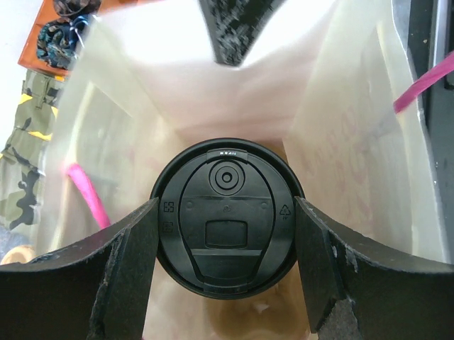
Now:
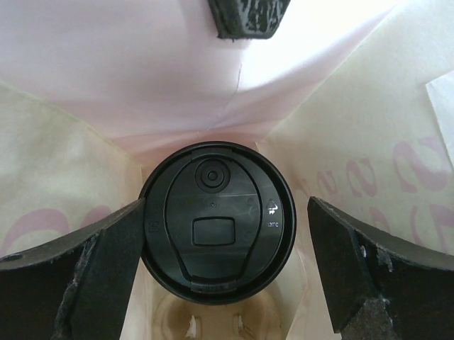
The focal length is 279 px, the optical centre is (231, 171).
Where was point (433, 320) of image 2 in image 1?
on the gripper
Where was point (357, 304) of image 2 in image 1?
on the gripper
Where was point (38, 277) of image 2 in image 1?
on the gripper
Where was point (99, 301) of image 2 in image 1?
on the gripper
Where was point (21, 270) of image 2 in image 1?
on the gripper
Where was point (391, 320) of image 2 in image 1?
on the gripper
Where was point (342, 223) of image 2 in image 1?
on the gripper
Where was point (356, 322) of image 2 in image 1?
on the gripper
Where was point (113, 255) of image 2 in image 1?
on the gripper
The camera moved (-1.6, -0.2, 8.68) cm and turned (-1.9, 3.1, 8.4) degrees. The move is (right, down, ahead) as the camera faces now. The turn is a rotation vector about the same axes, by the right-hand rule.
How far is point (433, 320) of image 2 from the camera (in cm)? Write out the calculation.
In image 1: it moves with the camera, so can't triangulate
Estimated depth ≈ 6.1 cm
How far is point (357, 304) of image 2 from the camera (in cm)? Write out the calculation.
In image 1: it moves with the camera, so can't triangulate
Estimated depth ≈ 9.3 cm
